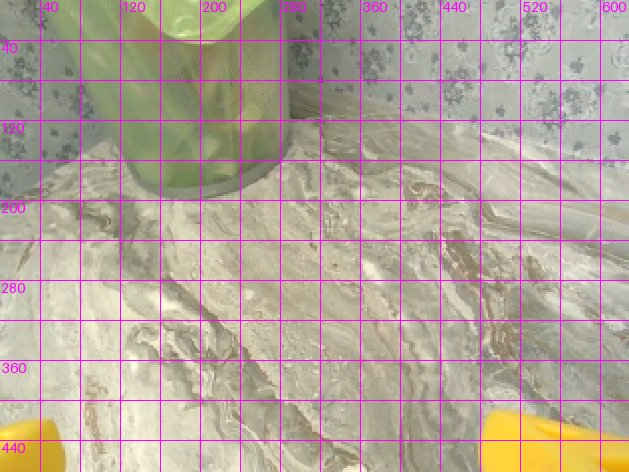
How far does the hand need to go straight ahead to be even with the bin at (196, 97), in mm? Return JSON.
{"answer_mm": 372}
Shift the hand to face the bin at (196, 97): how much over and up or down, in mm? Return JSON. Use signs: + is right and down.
{"right_mm": -64, "down_mm": -40}
